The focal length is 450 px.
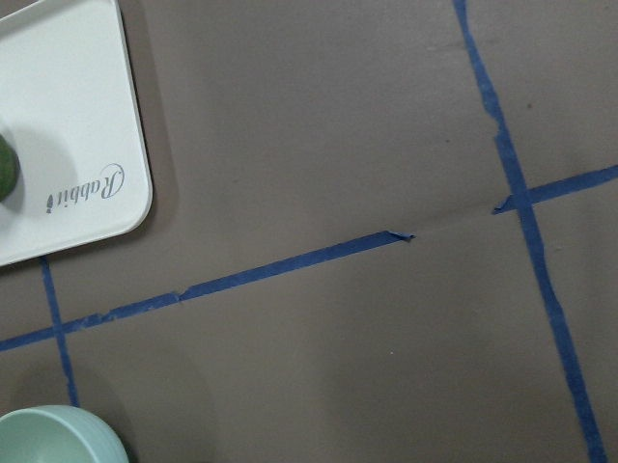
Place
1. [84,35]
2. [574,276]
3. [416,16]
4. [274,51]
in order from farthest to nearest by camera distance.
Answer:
[84,35]
[274,51]
[416,16]
[574,276]

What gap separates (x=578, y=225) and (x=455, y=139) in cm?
9.6

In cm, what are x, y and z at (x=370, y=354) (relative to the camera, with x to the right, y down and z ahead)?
(4.3, 9.0, 32.2)

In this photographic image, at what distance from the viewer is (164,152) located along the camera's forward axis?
0.371 metres

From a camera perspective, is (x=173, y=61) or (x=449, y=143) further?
(x=173, y=61)

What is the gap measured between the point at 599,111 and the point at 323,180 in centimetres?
18.4

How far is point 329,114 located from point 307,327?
16.0cm

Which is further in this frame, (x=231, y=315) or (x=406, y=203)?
(x=231, y=315)

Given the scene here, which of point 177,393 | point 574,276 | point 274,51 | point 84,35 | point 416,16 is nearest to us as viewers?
point 574,276

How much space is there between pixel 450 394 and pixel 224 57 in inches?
11.96

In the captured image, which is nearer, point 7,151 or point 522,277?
point 522,277

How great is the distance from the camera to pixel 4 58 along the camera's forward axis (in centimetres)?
41.9

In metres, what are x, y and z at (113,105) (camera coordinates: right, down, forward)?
(-0.169, -0.107, 0.383)

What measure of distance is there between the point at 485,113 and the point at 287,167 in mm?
144

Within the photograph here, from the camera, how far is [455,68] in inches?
12.06

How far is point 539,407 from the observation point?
0.953 feet

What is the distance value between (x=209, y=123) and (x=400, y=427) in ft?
0.891

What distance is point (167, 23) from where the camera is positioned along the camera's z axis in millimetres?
371

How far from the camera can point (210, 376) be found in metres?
0.357

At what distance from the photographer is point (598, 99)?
0.924ft

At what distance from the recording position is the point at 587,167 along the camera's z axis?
11.15 inches

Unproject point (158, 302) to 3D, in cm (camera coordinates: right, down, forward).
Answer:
(-12.6, 6.0, 37.1)

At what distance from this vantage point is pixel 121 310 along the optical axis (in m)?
0.381
